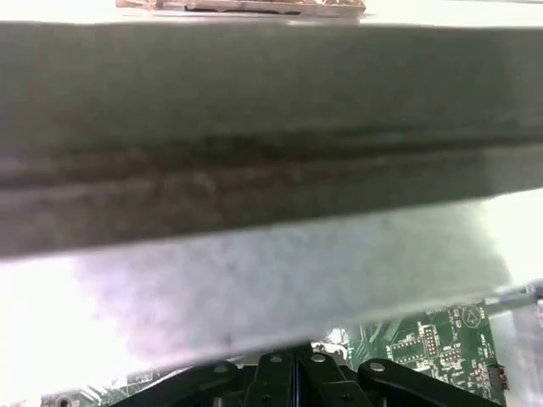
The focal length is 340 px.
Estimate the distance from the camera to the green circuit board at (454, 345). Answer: 0.186 meters
